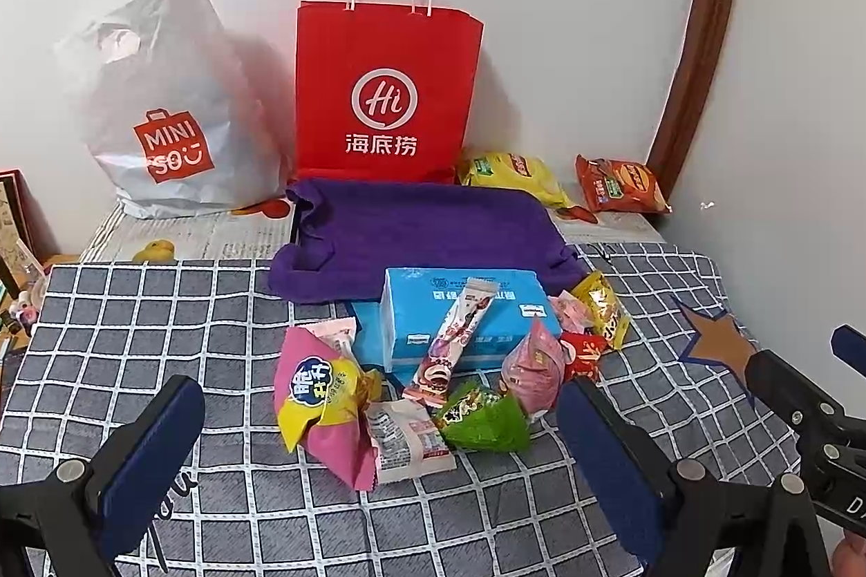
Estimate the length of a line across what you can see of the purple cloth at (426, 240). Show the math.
Physical span ≈ 33.6 cm
Edge pixels: (294, 240), (562, 240)
Apparent span = 562 - 294 = 268 px
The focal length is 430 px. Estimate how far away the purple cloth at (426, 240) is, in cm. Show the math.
Depth = focal length · physical span / apparent span = 430 · 33.6 / 268 = 53.9 cm
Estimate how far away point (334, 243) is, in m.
0.514
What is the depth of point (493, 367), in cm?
38.2
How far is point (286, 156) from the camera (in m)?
0.630
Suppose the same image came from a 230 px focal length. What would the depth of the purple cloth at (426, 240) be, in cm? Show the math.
Depth = focal length · physical span / apparent span = 230 · 33.6 / 268 = 28.8 cm
